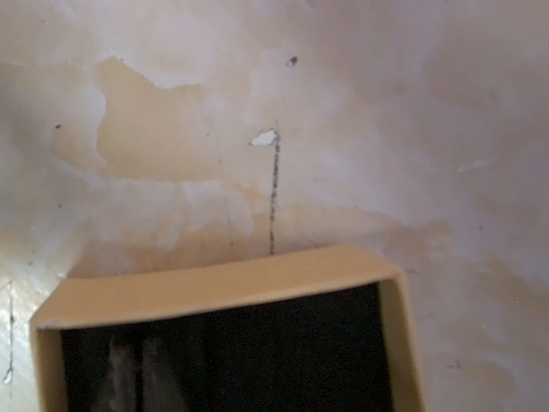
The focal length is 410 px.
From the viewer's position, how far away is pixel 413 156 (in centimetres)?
12.6

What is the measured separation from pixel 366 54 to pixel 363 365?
0.076 meters

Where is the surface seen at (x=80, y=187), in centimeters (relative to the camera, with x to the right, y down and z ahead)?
(-5.2, -0.4, 10.3)

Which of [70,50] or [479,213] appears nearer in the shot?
[70,50]

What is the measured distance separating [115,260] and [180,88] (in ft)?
0.155

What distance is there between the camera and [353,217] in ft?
0.406

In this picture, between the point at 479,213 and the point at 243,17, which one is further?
the point at 479,213

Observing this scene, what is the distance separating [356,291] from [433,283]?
0.85 inches

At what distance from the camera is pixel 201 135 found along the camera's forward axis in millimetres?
111

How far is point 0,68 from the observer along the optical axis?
0.094m

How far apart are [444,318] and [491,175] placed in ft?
0.122

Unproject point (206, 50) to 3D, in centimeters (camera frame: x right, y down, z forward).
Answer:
(-1.8, -4.0, 10.9)

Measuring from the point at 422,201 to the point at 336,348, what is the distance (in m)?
0.042

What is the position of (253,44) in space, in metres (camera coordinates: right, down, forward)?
(-0.005, -0.041, 0.112)

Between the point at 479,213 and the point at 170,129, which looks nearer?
the point at 170,129

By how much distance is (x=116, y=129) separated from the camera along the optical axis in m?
0.104

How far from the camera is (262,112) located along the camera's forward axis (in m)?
0.115

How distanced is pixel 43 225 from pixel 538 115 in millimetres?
135

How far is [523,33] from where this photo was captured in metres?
0.131

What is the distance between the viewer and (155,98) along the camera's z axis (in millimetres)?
106

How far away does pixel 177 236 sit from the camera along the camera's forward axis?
11.2cm
